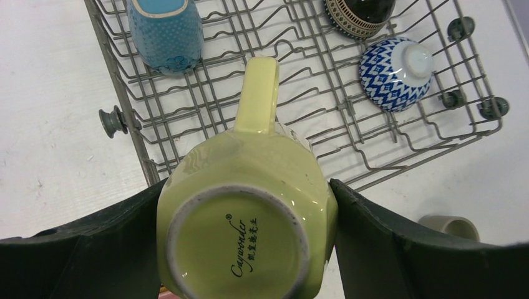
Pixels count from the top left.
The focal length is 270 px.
Which side of the frame should the arm head for if it wants to touch the blue-white bowl near column 397, row 60: right or left?
Answer:
right
Want the blue-white bowl near column 397, row 60 closer to the image centre? Push it from which side, left or right?
Answer:
right
